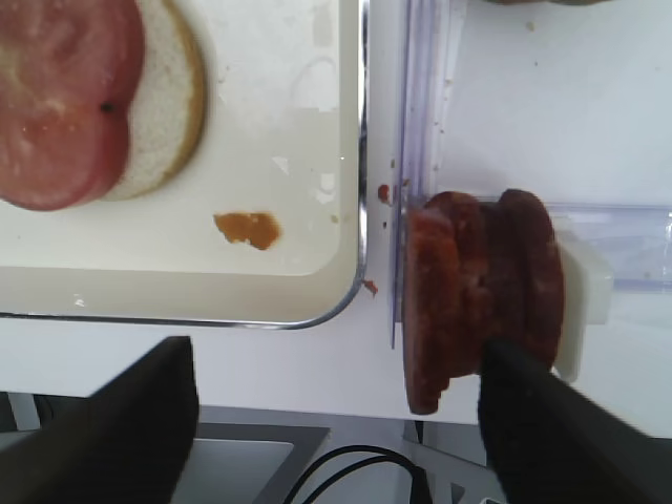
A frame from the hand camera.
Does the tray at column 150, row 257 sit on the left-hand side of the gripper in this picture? yes
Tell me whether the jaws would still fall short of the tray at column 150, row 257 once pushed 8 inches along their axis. no
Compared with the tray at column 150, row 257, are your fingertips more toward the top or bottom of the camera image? bottom
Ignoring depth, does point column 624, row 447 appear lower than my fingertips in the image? yes
